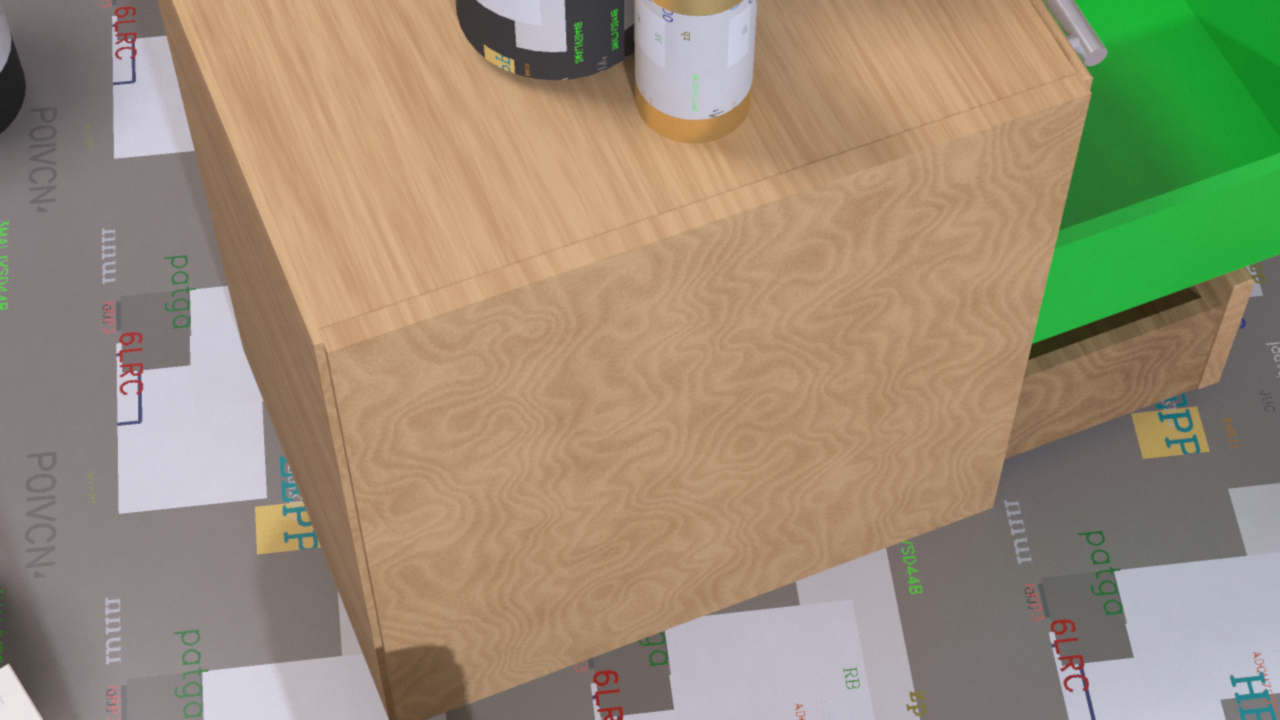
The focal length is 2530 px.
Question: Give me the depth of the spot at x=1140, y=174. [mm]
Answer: 1233

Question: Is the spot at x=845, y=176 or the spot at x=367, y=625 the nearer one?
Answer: spot at x=845, y=176

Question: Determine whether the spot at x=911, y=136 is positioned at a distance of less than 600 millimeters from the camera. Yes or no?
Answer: No.

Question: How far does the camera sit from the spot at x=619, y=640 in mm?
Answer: 1223

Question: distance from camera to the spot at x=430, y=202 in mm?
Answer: 964

